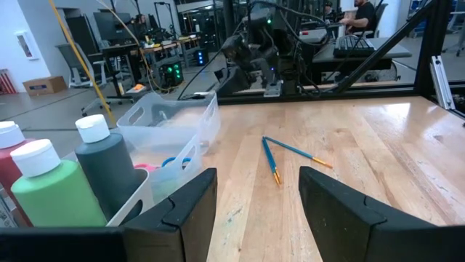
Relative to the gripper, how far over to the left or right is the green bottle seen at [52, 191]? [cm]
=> 16.0 left
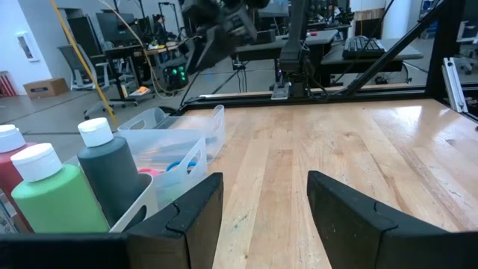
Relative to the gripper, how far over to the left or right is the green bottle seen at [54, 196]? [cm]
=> 16.0 left
